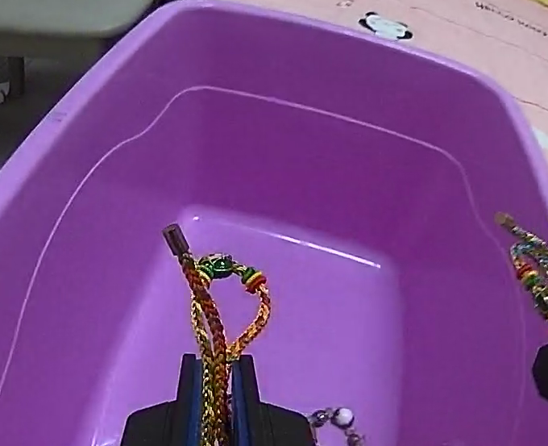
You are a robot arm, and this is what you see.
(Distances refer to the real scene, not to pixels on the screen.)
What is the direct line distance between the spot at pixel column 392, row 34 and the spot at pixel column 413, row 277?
53.3 cm.
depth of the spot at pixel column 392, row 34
77.5 cm.
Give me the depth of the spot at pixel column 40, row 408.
21.3 cm.
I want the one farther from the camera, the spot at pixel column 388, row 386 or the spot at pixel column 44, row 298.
The spot at pixel column 388, row 386.
